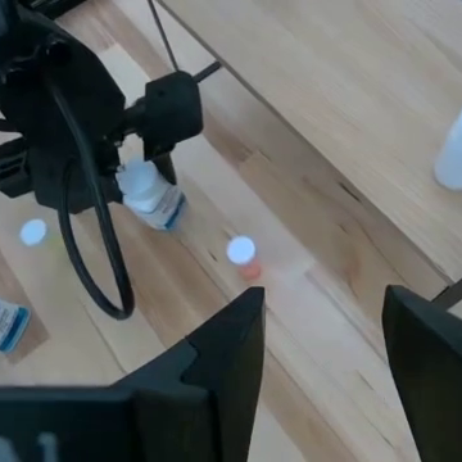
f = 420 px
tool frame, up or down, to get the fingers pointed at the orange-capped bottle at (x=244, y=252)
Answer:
In the tool frame, the vertical direction toward the orange-capped bottle at (x=244, y=252) is down.
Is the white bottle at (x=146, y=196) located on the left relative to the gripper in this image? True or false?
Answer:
True.
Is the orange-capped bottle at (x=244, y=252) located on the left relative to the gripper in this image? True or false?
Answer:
True.
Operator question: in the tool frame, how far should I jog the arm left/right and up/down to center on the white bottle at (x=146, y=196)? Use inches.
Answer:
To center the white bottle at (x=146, y=196) on the tool axis, the gripper moves 5.4 in left and 1.9 in down.
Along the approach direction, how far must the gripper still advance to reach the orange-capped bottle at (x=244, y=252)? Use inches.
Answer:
The along-axis distance from the fingertips to the orange-capped bottle at (x=244, y=252) works out to 10.1 in.
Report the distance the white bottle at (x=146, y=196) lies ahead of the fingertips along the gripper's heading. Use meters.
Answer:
To be level with the white bottle at (x=146, y=196), the gripper must still advance 0.276 m.
